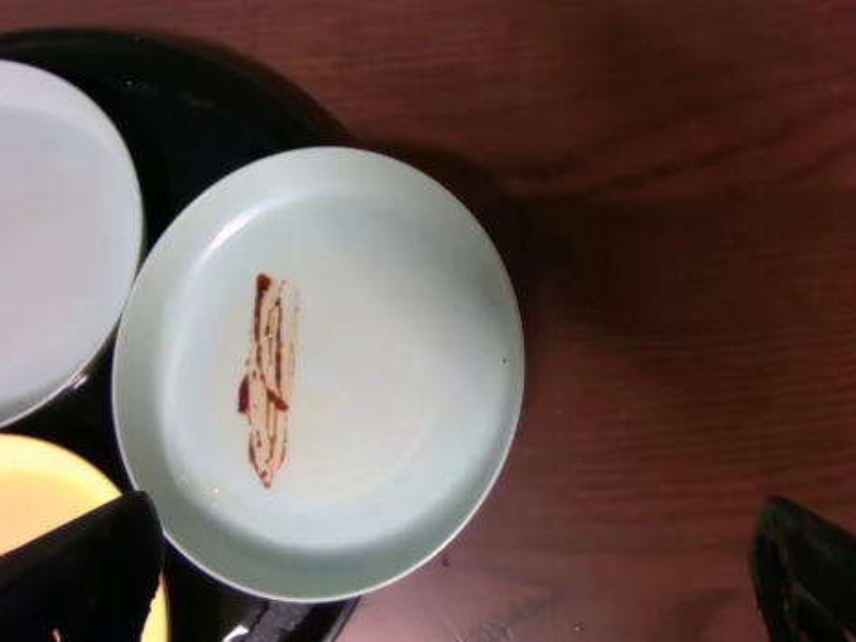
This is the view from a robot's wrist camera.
> Would a move to the left bring the gripper in line with the yellow plate near (8, 486)?
(1) No
(2) Yes
2
> Looking at this photo, what's the depth of the yellow plate near (8, 486)?
(1) 275 millimeters
(2) 412 millimeters
1
